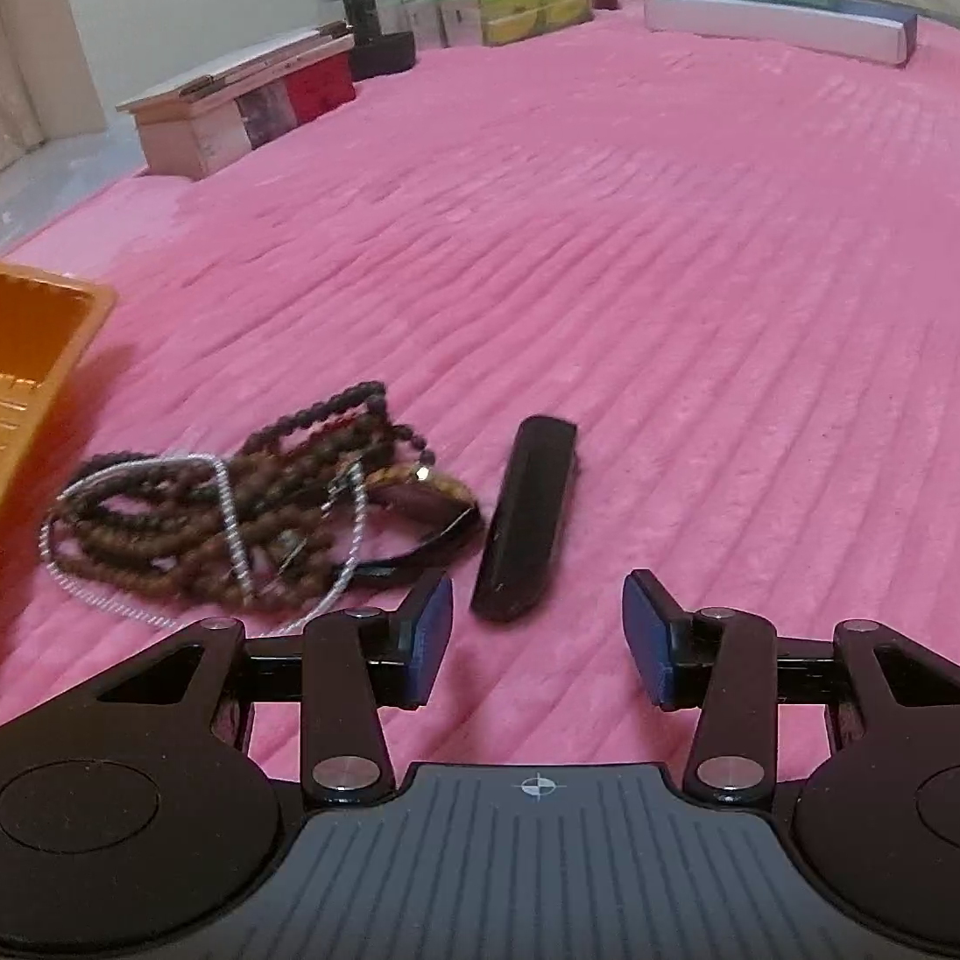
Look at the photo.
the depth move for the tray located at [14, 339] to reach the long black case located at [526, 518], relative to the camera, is closer
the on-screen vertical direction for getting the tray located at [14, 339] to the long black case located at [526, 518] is down
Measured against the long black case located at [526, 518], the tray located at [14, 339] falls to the left in the image.
